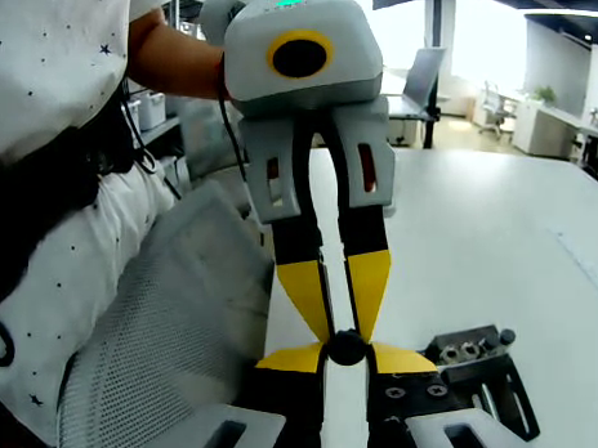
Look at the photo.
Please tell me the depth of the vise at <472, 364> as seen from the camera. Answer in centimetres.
20.7

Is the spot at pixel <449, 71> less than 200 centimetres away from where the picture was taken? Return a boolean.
false

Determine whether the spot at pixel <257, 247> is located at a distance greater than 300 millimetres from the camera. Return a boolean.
true

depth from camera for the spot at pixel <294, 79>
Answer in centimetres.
10.8

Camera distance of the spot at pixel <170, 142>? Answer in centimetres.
212.1

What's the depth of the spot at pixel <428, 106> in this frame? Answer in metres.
0.894

